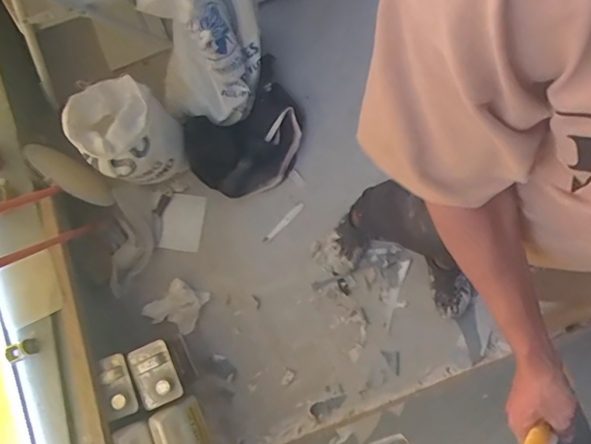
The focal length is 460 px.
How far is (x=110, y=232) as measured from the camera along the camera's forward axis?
1.373 m

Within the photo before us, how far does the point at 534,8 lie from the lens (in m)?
0.210

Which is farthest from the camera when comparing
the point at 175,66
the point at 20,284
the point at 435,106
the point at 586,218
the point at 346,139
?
the point at 346,139

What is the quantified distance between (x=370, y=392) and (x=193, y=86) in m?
1.037

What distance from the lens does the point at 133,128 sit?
1142 millimetres

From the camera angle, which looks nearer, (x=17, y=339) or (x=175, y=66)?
(x=17, y=339)

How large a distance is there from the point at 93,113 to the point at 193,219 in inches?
17.10

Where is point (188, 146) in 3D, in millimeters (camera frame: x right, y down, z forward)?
(-308, -218, 1322)

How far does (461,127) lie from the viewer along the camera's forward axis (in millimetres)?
361

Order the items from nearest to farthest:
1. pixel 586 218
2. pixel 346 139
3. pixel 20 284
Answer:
pixel 586 218
pixel 20 284
pixel 346 139

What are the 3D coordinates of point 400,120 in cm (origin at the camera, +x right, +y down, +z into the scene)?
(9.0, -8.7, 39.8)

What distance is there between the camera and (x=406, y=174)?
45.8 cm

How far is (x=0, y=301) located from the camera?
107.2 cm

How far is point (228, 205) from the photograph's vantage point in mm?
1437

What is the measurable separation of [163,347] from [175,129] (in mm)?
584

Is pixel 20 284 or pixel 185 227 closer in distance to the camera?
pixel 20 284

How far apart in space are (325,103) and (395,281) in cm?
59.1

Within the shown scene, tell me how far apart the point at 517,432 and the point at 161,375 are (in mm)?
850

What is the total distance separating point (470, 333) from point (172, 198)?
995 millimetres

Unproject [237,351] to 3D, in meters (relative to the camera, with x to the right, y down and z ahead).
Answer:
(-0.177, 0.391, 1.391)

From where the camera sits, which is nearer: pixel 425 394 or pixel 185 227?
pixel 425 394

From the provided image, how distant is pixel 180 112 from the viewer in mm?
1348

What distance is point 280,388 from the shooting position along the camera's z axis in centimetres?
136.8
